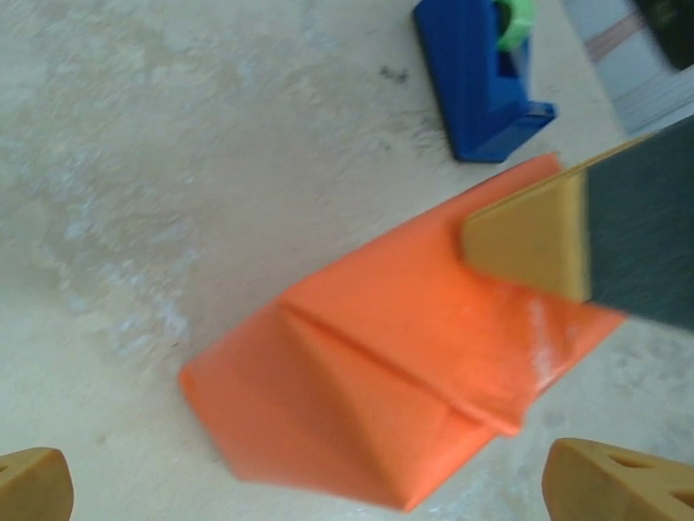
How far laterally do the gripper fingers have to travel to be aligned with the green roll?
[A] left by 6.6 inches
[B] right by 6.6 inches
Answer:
[B] right by 6.6 inches
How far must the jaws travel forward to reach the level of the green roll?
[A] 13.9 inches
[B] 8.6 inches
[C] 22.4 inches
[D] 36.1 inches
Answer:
[A] 13.9 inches
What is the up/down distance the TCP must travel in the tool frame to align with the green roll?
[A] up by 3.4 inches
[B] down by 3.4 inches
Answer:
[A] up by 3.4 inches
